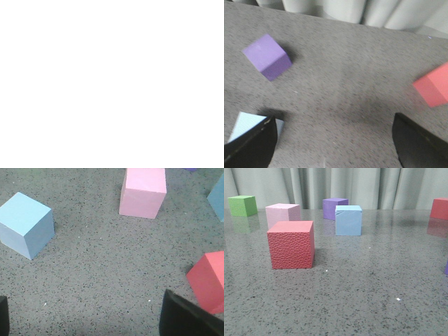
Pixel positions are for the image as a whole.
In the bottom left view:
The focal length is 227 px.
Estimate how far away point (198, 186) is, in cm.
44.5
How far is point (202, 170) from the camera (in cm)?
47.1
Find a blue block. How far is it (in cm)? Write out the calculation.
Pixel: (222, 189)
Edges: (219, 177), (219, 220)
Apparent span = 220 - 177 = 43 px
Real span: about 7.2 cm
Depth = focal length * real span / apparent span = 227 * 7.2 / 43 = 38.0 cm
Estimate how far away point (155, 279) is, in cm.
33.3
